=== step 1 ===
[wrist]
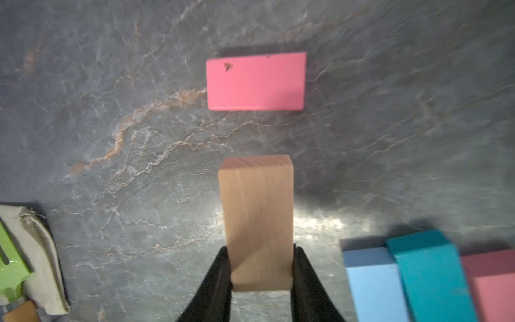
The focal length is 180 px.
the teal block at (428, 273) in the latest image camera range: 10.5 centimeters
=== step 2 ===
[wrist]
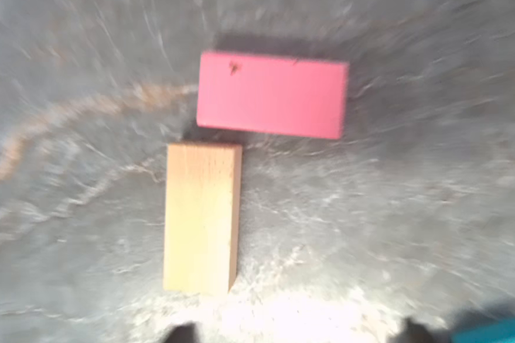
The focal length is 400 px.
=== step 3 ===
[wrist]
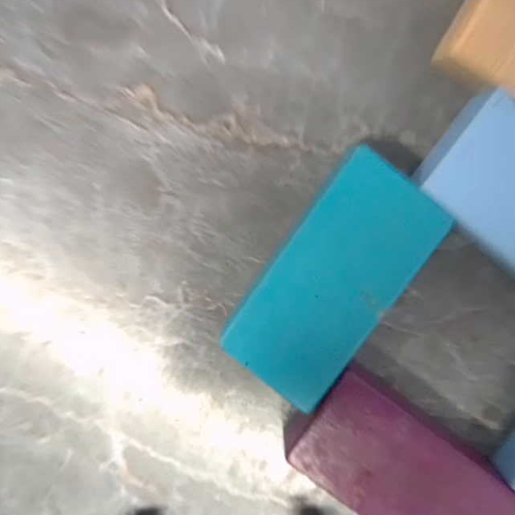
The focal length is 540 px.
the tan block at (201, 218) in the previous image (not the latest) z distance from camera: 16.8 centimeters
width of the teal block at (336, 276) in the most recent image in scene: 3.0 centimeters
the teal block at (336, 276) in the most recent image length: 6.0 centimeters
